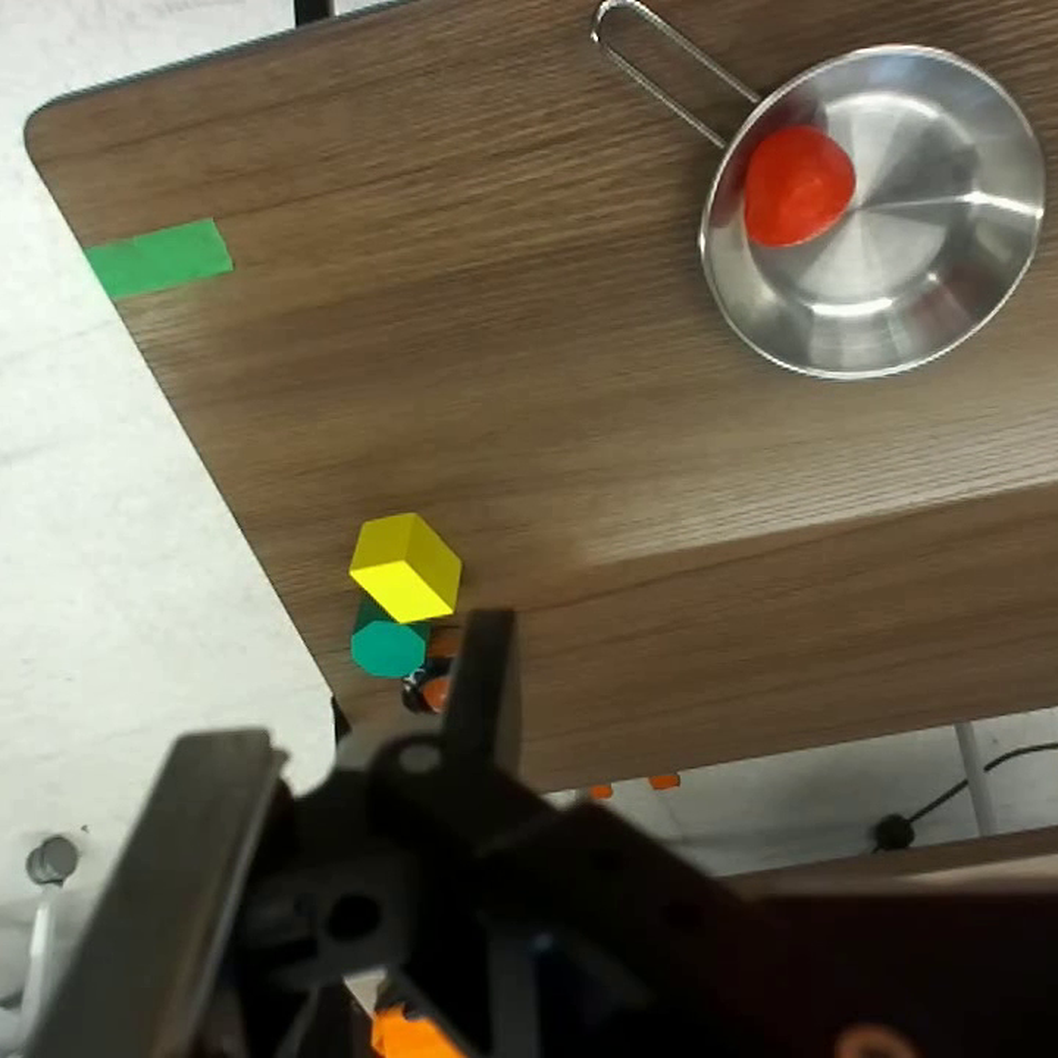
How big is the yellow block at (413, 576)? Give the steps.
Real size ≈ 6.2 cm
Edge pixels: (364, 524), (449, 613)
Apparent size = √((449 − 364)² + (613 − 524)²) = 123 px
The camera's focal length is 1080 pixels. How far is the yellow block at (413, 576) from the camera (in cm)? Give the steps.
Depth = focal length × real size / apparent size = 1080 × 6.2 / 123 = 54.4 cm
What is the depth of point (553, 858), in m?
0.09
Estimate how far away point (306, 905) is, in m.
0.11
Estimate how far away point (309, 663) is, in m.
1.50
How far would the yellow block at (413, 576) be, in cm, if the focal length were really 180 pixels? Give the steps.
Depth = focal length × real size / apparent size = 180 × 6.2 / 123 = 9.1 cm
